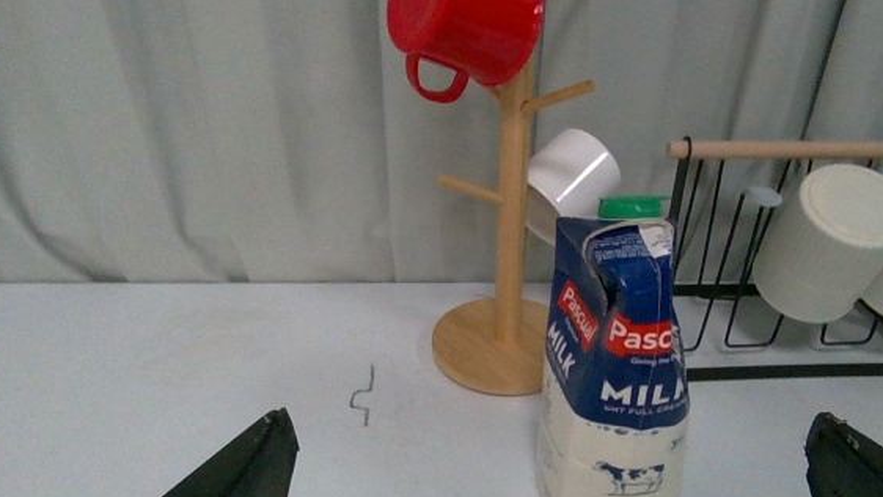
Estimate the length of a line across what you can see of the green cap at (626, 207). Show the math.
Actual size ≈ 3.2 cm
Endpoints: (599, 209), (665, 206)
Apparent size = √((665 − 599)² + (209 − 206)²) = 66 px
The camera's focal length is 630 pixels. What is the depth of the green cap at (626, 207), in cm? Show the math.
Depth = focal length × actual size / apparent size = 630 × 3.2 / 66 = 30.5 cm
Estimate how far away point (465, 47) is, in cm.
35.4
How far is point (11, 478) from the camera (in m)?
0.41
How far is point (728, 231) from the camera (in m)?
0.57
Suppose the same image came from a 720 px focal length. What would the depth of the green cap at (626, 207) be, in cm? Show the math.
Depth = focal length × actual size / apparent size = 720 × 3.2 / 66 = 34.9 cm
